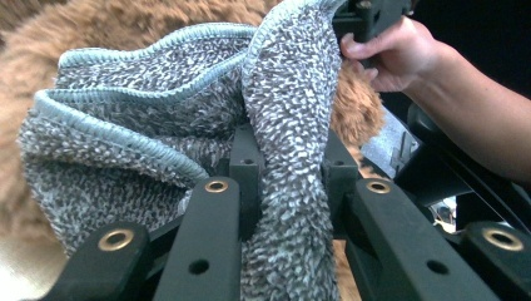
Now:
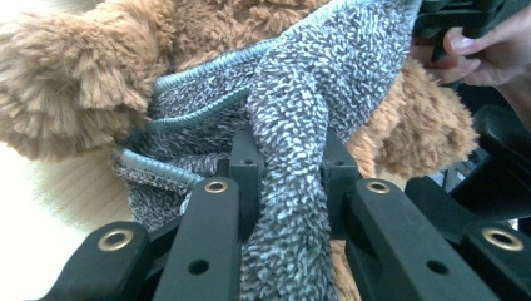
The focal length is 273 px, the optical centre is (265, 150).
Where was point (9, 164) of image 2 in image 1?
out of view
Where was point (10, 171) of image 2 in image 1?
out of view
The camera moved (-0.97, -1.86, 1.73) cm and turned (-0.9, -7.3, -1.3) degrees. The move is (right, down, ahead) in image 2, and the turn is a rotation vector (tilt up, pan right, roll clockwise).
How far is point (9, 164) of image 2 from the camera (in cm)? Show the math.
Same point in image 1: out of view, so can't triangulate
Depth ≈ 12.7 cm
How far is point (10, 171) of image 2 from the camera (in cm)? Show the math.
Same point in image 1: out of view, so can't triangulate
Depth ≈ 12.6 cm
